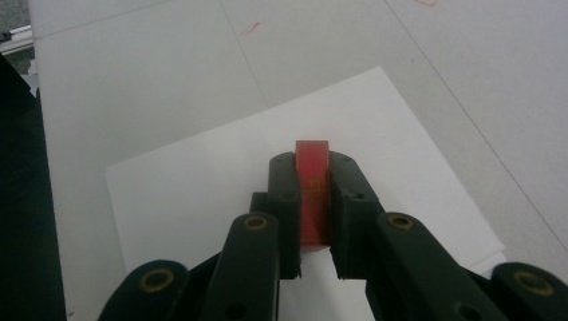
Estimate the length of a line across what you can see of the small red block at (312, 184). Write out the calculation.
Actual span ≈ 3.4 cm
Opposite edges: (311, 140), (314, 246)
Apparent span = √((314 − 311)² + (246 − 140)²) = 106 px
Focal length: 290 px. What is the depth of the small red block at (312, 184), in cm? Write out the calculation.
Depth = focal length × actual span / apparent span = 290 × 3.4 / 106 = 9.3 cm
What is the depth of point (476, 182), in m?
0.133
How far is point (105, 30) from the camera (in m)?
0.165
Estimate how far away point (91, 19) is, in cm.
16.8
